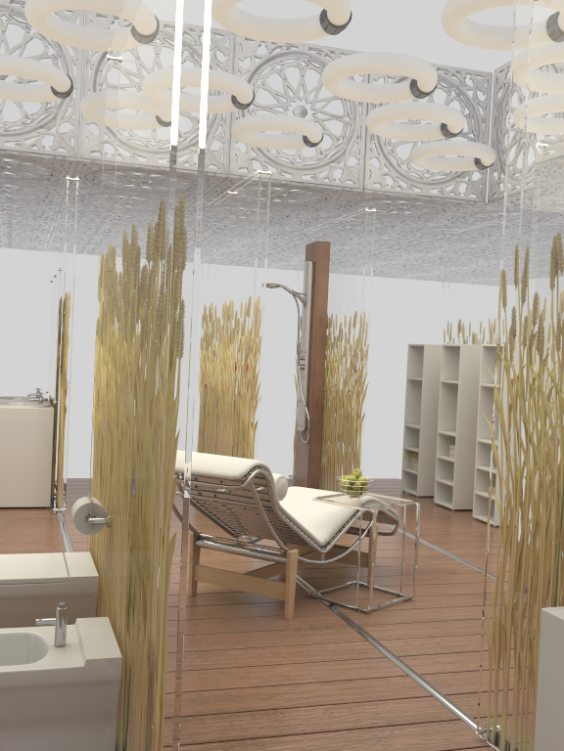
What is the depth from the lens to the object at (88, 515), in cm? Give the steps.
Opposite edges: (78, 499), (98, 532)
Real size across the view ≈ 14.1 cm
Size in the image = √((98 − 78)² + (532 − 499)²) = 39 px
Focal length ≈ 870 px
Distance = focal length × real size ÷ size in the image = 870 × 14.1 ÷ 39 = 314.5 cm
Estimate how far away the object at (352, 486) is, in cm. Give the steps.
Opposite edges: (339, 485), (369, 485)
Real size across the view ≈ 16.0 cm
Size in the image = 369 − 339 = 30 px
Distance = focal length × real size ÷ size in the image = 870 × 16.0 ÷ 30 = 464.0 cm
